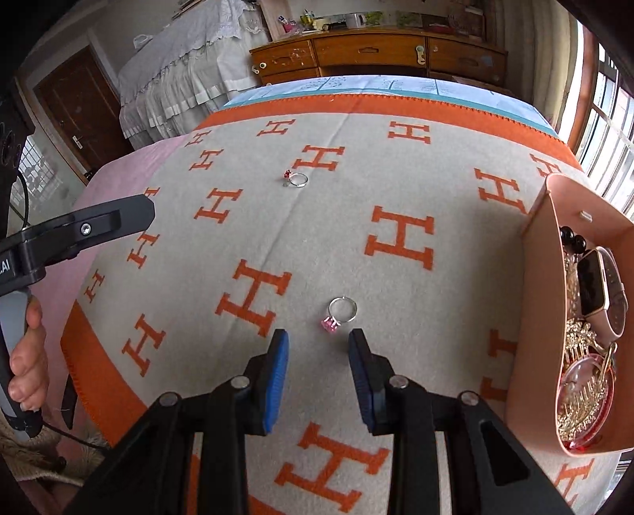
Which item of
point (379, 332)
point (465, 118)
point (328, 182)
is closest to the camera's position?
point (379, 332)

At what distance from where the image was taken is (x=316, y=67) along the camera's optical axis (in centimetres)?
82.7

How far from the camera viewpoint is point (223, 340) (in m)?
0.146

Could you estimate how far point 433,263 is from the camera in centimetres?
14.0

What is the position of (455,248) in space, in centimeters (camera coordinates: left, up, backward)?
(-9.1, 1.6, -14.1)

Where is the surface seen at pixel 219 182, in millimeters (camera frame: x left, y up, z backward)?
(108, 99, -239)

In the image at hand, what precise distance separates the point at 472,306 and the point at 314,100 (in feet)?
1.181

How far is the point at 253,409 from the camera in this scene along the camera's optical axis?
0.069 meters

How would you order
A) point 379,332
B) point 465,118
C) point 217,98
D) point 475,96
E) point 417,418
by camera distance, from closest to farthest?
point 417,418 → point 379,332 → point 465,118 → point 475,96 → point 217,98

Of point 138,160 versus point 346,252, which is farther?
point 138,160

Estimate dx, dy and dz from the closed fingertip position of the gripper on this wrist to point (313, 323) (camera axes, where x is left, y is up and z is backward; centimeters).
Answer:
(0.4, 0.7, -1.0)

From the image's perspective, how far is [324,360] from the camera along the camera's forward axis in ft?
0.415

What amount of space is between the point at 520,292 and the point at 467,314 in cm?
4.5

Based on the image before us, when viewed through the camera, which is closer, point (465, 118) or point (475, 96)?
point (465, 118)

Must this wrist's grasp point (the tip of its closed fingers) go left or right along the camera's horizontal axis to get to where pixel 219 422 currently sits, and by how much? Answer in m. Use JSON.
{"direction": "left", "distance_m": 0.030}

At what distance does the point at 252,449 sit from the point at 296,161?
24.3 cm

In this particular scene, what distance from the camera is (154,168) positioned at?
25.42 inches

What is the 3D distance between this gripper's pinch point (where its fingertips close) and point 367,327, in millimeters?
27

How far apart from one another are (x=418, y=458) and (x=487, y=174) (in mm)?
226

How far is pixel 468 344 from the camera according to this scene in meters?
0.111

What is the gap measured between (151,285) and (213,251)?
75mm

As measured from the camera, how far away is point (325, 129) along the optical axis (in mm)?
248

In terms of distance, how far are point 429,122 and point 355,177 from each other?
0.141 metres

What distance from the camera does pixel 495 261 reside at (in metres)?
0.129

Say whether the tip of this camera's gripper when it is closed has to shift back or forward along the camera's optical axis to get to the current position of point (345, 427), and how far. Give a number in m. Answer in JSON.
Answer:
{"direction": "back", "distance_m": 0.023}

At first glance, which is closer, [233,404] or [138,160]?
[233,404]

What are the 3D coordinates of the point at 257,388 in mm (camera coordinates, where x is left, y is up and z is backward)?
(21, -41, -77)
